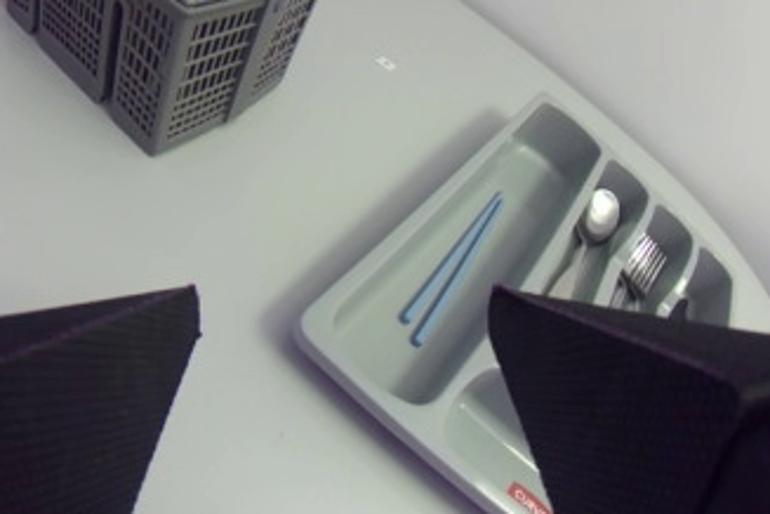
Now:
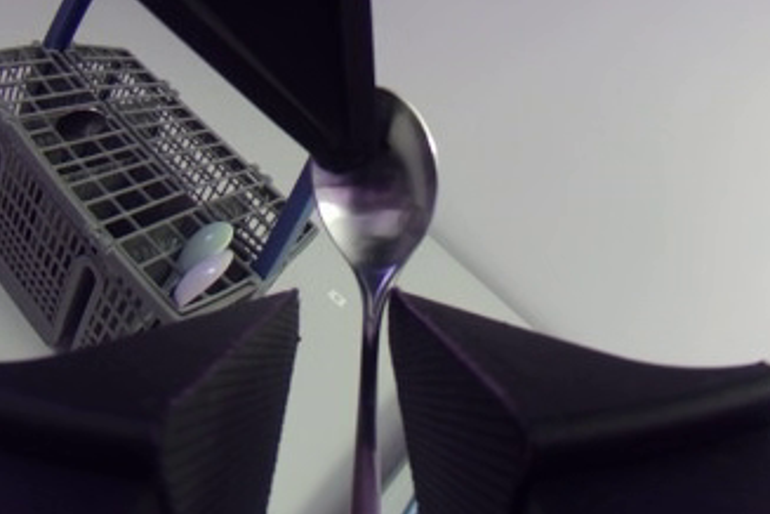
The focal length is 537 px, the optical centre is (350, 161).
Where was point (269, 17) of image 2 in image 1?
moved
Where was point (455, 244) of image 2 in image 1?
[516, 28]
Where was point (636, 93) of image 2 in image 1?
out of view
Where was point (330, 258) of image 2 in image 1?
[381, 32]
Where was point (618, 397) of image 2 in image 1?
on the gripper
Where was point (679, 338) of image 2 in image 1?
[751, 123]
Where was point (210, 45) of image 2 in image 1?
moved
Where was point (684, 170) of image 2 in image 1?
out of view
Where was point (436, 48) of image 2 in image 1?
out of view
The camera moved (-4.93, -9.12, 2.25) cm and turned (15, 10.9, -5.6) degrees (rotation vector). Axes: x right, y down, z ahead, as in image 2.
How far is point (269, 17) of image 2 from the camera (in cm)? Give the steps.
Same point in image 1: it moved, so can't triangulate
Depth by eye ~ 9.0 cm
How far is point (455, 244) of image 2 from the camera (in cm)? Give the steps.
Same point in image 1: (516, 28)
Lens distortion: too large to triangulate
Depth by eye ~ 73.8 cm
